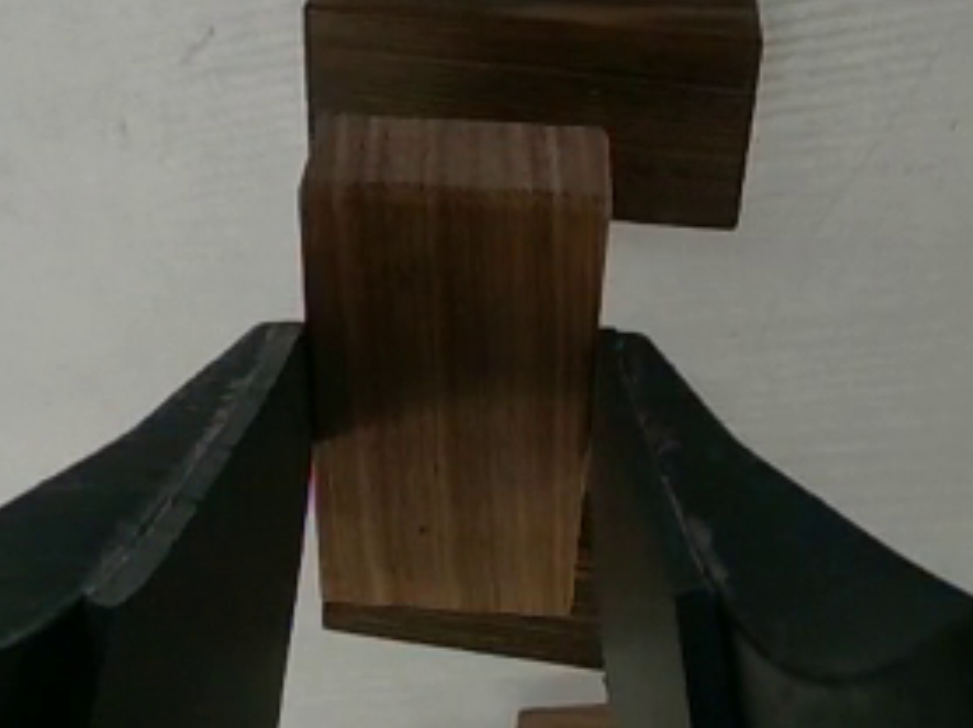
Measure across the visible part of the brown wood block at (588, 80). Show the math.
Real span ≈ 5.8 cm
Endpoints: (309, 59), (752, 93)
Apparent span = √((752 − 309)² + (93 − 59)²) = 444 px
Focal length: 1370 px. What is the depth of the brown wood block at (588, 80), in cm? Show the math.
Depth = focal length × real span / apparent span = 1370 × 5.8 / 444 = 17.9 cm
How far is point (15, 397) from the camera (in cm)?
25.7
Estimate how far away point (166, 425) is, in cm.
11.1
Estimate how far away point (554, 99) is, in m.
0.18
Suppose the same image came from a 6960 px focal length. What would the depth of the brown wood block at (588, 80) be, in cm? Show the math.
Depth = focal length × real span / apparent span = 6960 × 5.8 / 444 = 90.9 cm
